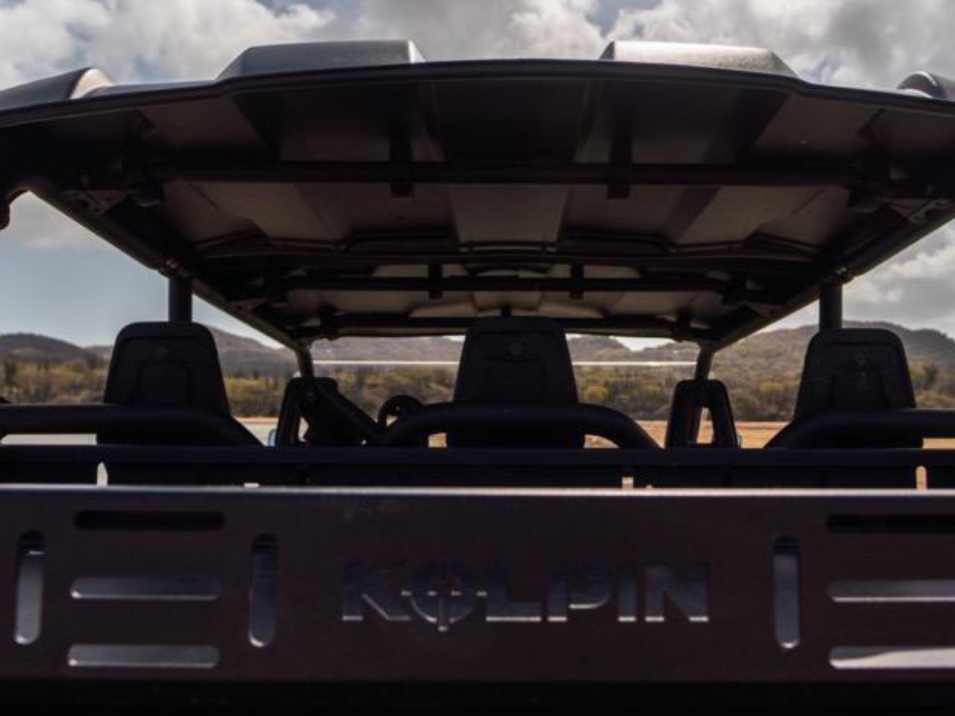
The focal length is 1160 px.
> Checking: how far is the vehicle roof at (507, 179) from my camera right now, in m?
1.450
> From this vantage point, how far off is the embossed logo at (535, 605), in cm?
72.7
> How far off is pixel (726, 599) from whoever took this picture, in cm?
73.0
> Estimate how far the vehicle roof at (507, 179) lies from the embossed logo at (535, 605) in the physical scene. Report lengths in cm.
81.2
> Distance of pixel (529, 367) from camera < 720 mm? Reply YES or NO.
NO
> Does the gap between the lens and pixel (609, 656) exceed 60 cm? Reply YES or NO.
YES
